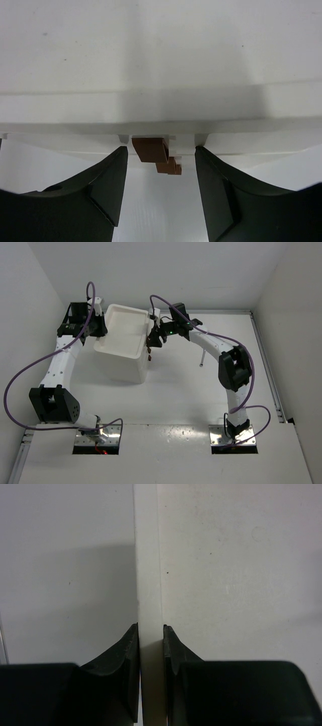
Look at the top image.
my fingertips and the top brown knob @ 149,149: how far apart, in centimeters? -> About 1.8 cm
